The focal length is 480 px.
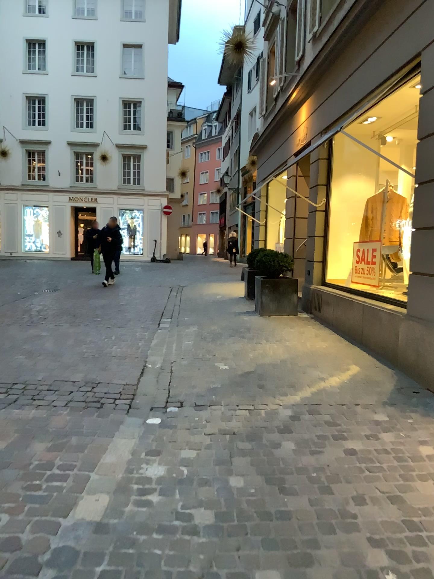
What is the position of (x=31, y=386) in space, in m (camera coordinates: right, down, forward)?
(-1.44, 0.81, 3.77)

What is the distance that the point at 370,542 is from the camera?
77.7 inches

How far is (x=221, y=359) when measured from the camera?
4781 mm

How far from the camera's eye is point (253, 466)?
2633 mm

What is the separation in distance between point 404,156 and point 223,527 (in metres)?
3.64

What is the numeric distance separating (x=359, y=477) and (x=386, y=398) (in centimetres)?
137

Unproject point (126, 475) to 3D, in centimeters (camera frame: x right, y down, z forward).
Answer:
(-46, 99, 249)

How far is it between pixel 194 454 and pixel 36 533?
3.28 ft

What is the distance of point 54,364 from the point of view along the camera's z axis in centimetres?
440

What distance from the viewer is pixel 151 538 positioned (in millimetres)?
1982

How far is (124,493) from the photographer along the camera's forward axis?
232 centimetres

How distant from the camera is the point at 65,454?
8.73ft

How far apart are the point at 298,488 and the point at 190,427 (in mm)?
957

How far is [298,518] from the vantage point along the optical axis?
7.03 feet

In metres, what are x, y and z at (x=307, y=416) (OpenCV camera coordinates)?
(0.64, 0.93, 3.36)

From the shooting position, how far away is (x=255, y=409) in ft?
11.5
